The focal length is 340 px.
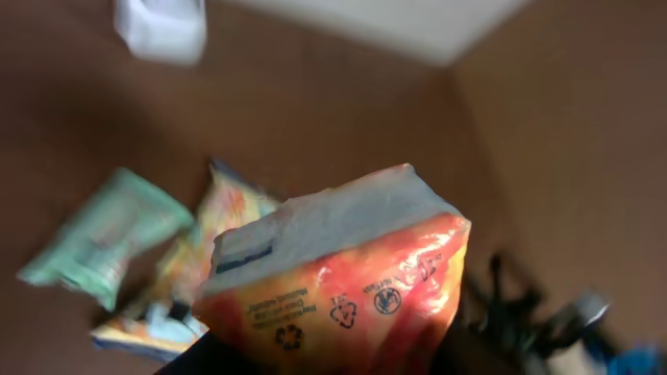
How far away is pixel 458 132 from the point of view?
94.9 cm

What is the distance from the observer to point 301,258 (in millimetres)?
66

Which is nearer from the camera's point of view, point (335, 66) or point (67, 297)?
point (67, 297)

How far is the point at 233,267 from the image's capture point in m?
0.070

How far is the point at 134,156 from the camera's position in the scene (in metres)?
0.391

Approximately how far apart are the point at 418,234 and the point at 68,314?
37.1 cm

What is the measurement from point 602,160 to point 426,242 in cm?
81.3

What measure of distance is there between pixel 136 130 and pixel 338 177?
12.12 inches

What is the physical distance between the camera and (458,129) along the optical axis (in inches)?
37.48

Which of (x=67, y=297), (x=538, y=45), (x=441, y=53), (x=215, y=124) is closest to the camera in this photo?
(x=67, y=297)

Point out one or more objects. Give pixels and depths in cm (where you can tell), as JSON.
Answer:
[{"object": "teal soft packet", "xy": [104, 234], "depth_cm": 34.3}, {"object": "orange-red glossy film packet", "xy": [339, 286]}]

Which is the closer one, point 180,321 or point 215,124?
point 180,321

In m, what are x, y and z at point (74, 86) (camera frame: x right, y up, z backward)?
(-0.294, 0.114, -0.377)

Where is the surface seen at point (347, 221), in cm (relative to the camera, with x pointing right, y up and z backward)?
(0.2, -0.7, -7.3)

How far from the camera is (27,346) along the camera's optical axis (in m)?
0.283

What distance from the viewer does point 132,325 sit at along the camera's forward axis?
0.317 m

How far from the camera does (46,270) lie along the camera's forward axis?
1.007 ft

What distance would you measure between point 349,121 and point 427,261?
2.021 ft
